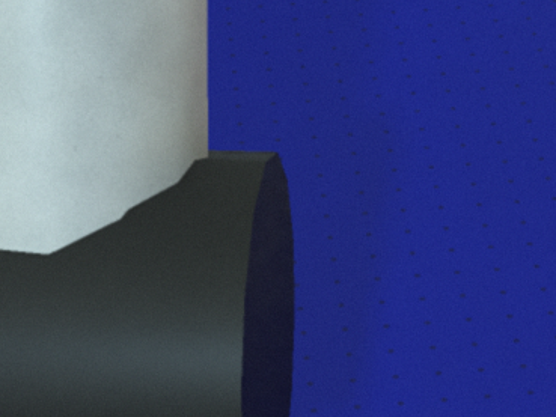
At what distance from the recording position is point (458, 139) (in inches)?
37.97

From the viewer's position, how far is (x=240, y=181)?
19.81 inches

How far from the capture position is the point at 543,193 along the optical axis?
36.28 inches

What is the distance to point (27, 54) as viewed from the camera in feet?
1.585

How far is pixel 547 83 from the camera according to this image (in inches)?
39.55

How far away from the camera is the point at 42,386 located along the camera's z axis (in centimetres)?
48.4

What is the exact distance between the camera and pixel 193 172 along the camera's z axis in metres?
0.508

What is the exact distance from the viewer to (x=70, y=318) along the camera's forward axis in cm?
48.5
